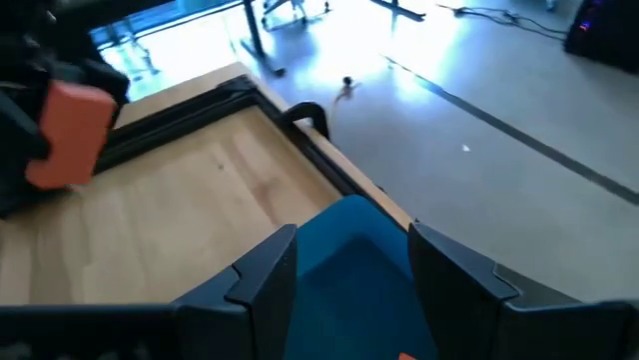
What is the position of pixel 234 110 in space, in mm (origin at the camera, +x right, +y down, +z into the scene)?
(-161, -127, 578)

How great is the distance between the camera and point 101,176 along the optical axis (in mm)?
496

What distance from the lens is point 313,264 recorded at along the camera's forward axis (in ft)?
1.195

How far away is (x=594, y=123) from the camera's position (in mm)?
1704

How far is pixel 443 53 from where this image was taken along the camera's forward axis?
234.5 cm

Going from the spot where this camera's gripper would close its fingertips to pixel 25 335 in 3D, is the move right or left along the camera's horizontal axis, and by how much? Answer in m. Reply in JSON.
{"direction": "left", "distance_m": 0.045}

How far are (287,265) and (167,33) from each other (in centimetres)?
348.5

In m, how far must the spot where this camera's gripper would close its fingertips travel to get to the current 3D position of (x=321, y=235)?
0.266

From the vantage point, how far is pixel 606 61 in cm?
209.3

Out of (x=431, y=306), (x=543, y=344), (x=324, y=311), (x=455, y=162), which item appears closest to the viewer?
(x=543, y=344)

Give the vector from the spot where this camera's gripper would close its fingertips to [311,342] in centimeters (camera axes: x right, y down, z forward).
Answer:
(-2.3, 13.5, 20.0)

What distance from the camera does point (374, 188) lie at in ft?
1.392

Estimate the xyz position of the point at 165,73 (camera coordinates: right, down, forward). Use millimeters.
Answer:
(-1210, -820, 2446)

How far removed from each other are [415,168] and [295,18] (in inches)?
83.40

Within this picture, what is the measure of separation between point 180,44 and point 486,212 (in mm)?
2712

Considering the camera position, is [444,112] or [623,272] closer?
[623,272]

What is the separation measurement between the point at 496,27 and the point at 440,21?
44.2 cm

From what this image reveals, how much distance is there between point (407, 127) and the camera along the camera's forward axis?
5.950ft

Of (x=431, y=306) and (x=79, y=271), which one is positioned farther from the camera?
(x=79, y=271)

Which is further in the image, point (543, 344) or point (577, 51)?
point (577, 51)

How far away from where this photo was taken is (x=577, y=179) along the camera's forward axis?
4.803 feet

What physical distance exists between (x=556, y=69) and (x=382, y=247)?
2.394 metres

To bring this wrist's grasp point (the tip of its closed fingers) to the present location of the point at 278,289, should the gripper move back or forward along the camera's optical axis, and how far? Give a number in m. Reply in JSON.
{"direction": "back", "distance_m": 0.031}

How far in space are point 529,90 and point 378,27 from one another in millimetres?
1355

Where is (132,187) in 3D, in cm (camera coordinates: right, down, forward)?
(-28.2, 0.9, 47.3)

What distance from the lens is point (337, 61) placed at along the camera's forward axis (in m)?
2.408

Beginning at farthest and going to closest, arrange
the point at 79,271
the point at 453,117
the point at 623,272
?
the point at 453,117, the point at 623,272, the point at 79,271
